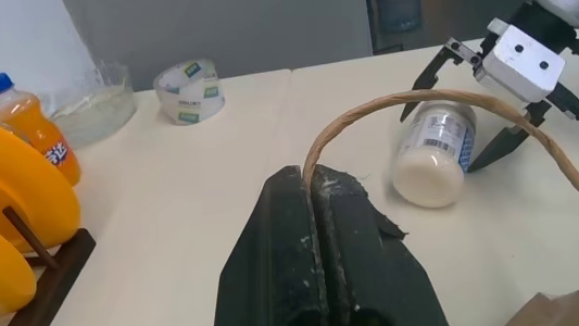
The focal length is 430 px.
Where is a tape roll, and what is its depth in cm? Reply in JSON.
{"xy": [188, 88], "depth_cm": 56.8}
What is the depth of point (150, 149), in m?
0.568
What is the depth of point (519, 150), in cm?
38.9
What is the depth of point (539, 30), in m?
0.322
